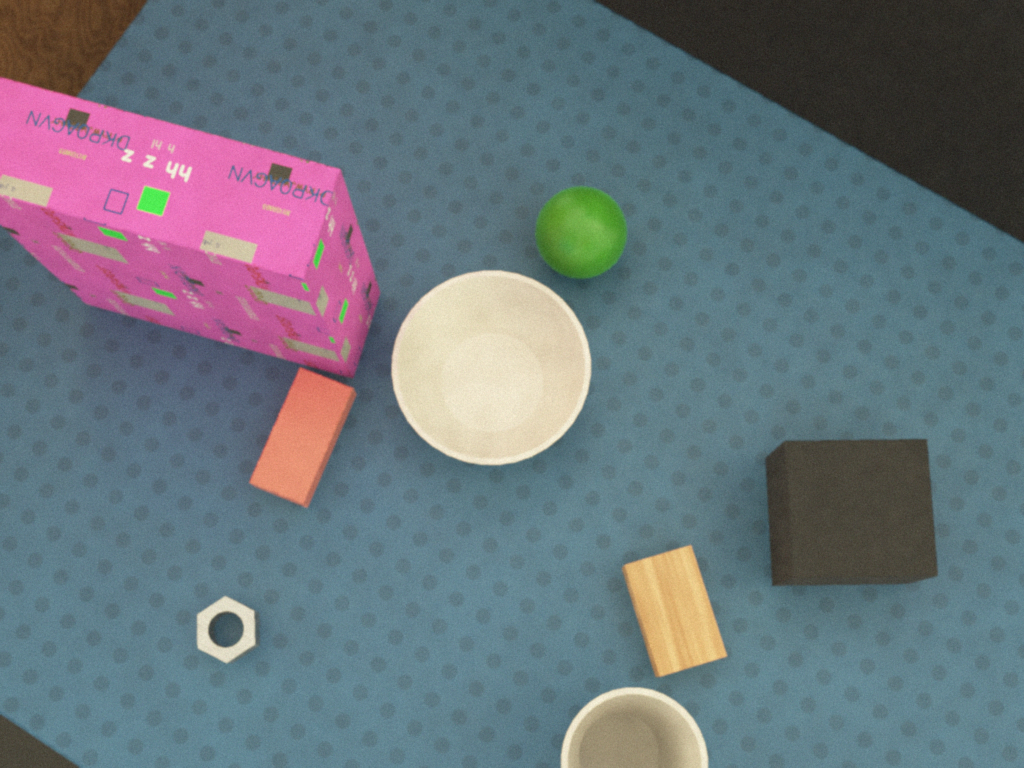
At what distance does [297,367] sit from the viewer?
825 millimetres

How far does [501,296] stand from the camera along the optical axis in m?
0.809

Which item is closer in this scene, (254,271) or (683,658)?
(254,271)

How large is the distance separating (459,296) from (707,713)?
0.914 feet

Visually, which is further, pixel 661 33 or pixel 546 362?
pixel 661 33

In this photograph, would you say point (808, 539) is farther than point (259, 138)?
No

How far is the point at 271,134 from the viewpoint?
2.812ft

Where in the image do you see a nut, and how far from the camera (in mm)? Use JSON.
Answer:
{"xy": [209, 624], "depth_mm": 777}

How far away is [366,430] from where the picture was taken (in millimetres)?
817

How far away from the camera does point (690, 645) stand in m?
0.768

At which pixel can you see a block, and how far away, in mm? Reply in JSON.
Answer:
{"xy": [303, 437], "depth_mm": 797}

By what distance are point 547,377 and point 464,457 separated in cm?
8.2

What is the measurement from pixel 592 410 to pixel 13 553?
0.349 m

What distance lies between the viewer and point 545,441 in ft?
2.557

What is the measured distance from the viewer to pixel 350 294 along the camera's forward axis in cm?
74.3

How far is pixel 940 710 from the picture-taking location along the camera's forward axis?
782mm

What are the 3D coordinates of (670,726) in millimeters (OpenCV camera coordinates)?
(84, 181, 725)

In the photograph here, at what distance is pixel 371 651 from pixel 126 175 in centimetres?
30.9

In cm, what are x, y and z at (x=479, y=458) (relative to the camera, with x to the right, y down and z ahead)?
(-1.8, 4.2, 76.6)
